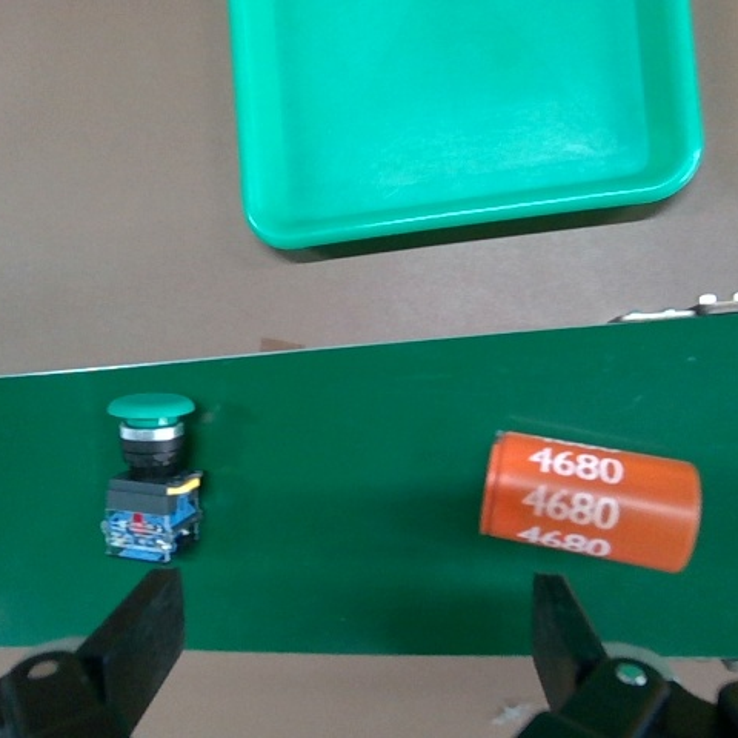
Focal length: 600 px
1. Suppose the orange cylinder @ (605, 503) stays put and the green-capped button @ (143, 411) is blown away from it. Would the green-capped button @ (143, 411) drift to the right in the photo?
1) no
2) yes
1
2. If the gripper were directly over the green-capped button @ (143, 411) but should be over the orange cylinder @ (605, 503), which way should it shift to correct the error, left or right?
1) right
2) left
1
